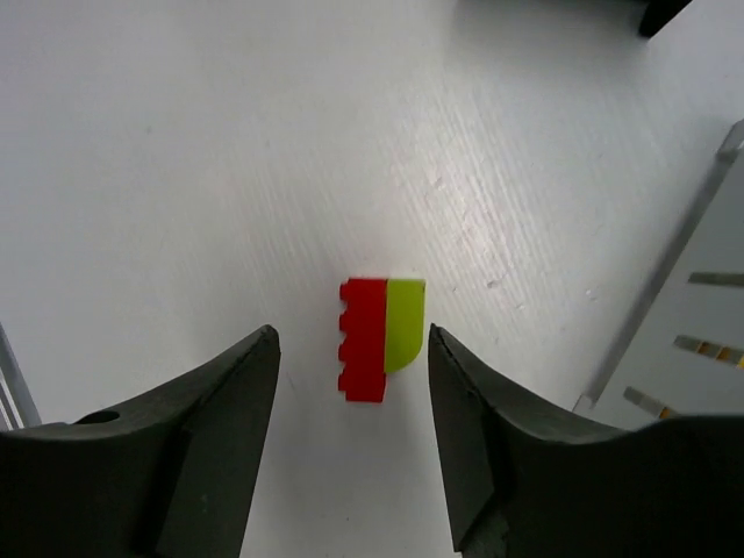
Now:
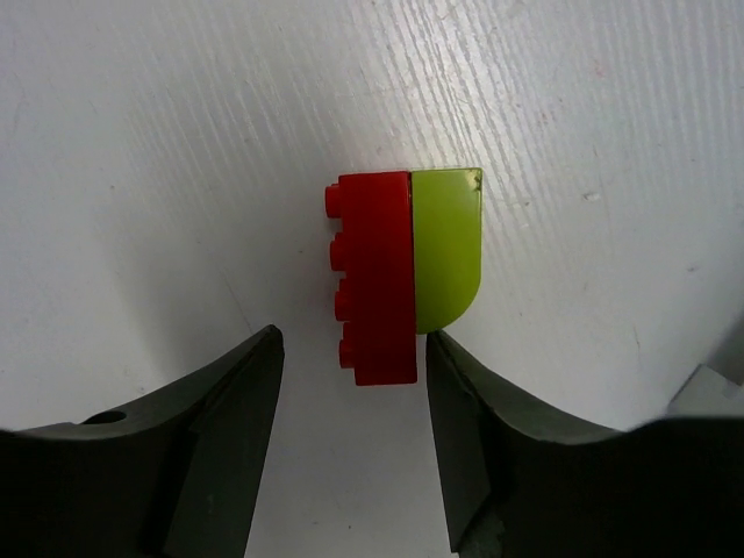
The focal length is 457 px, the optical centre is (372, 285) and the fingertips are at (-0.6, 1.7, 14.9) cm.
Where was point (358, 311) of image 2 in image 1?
[351, 355]
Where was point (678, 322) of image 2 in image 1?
[560, 365]
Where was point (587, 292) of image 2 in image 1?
[498, 343]
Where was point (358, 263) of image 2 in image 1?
[354, 327]
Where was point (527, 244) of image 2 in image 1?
[456, 314]
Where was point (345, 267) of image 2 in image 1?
[346, 330]
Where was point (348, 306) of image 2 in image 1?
[346, 352]
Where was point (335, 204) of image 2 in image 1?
[344, 292]
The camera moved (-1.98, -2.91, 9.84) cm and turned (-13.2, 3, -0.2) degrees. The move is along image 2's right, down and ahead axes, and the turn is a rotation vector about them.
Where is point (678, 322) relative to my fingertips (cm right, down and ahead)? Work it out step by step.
Match in image 1: (560, 365)
Lens distortion: small
With the camera's turn undone = (560, 365) rotated by (13.2, -3, 0.2) degrees = (530, 259)
Shift in x = 530 − 678 = -148 px
Pixels from centre = 530 − 372 = 158 px
Depth = (focal length × move right − pixels from centre × move ahead) / shift = (457 × (-1.98) − 158 × 9.84) / (-148) = (-904.86 − 1554.72) / (-148) = -2459.58 / (-148) = 16.6 cm
Right of the camera ≈ 11.3 cm
Down from the camera ≈ 1.4 cm
From the fingertips = (right, down, depth) − fingertips = (11.3, 1.4, 16.6) − (-0.6, 1.7, 14.9) = (11.9, -0.3, 1.7) cm
Between the fingers? no
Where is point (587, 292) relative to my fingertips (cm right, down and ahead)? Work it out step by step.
Match in image 1: (498, 343)
Lens distortion: small
With the camera's turn undone = (498, 343) rotated by (13.2, -3, 0.2) degrees = (472, 238)
Shift in x = 472 − 587 = -115 px
Pixels from centre = 472 − 372 = 100 px
Depth = (focal length × move right − pixels from centre × move ahead) / shift = (457 × (-1.98) − 100 × 9.84) / (-115) = (-904.86 − 984) / (-115) = -1888.86 / (-115) = 16.4 cm
Right of the camera = (x − centre x) × depth / focal length = (587 − 372) × 16.4 / 457 = 7.7 cm
Down from the camera = (y − centre y) × depth / focal length = (292 − 285) × 16.4 / 457 = 0.3 cm
From the fingertips = (right, down, depth) − fingertips = (7.7, 0.3, 16.4) − (-0.6, 1.7, 14.9) = (8.3, -1.4, 1.5) cm
Between the fingers? no
